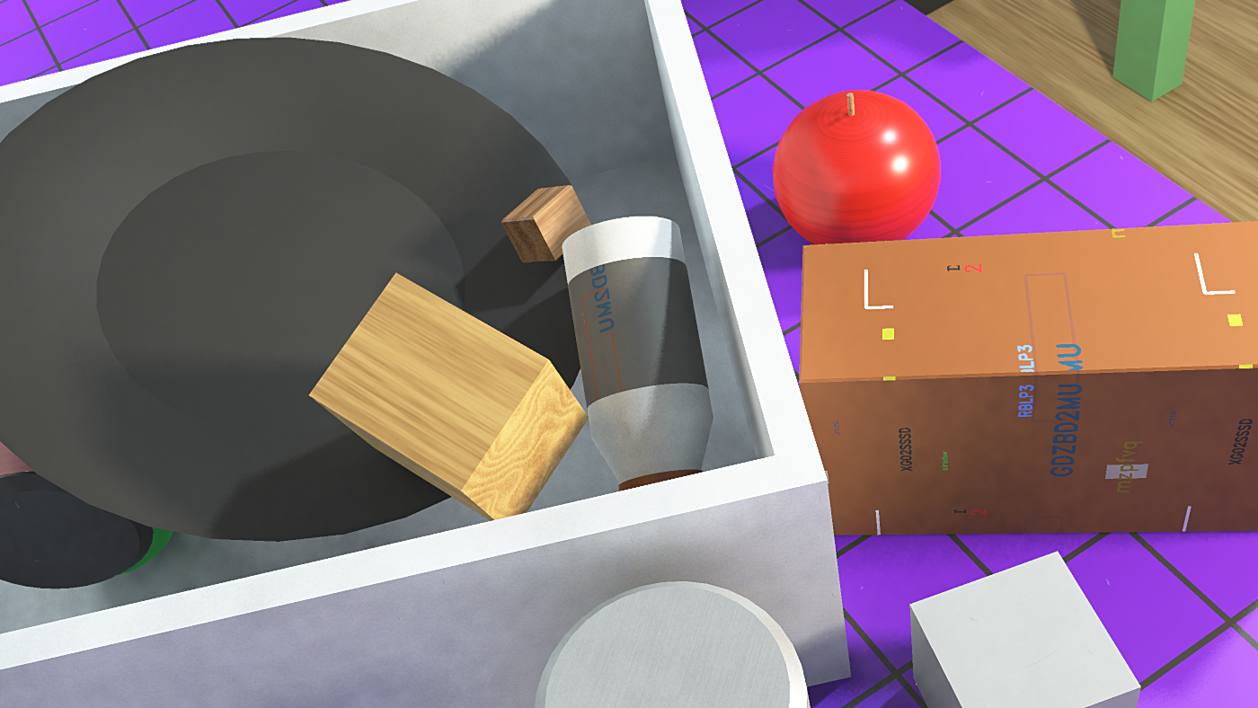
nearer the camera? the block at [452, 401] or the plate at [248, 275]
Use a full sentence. Out of the block at [452, 401] and the plate at [248, 275], closest to the camera is the block.
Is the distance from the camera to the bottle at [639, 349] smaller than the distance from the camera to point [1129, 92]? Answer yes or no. yes
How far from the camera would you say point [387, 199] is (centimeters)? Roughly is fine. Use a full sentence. Looking through the camera, point [387, 199] is about 54 cm away.
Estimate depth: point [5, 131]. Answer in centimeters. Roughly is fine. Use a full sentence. From the viewpoint of this photo, point [5, 131] is 60 cm away.
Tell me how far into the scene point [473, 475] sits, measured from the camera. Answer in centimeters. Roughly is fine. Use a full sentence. From where the picture was taken, point [473, 475] is about 39 cm away.
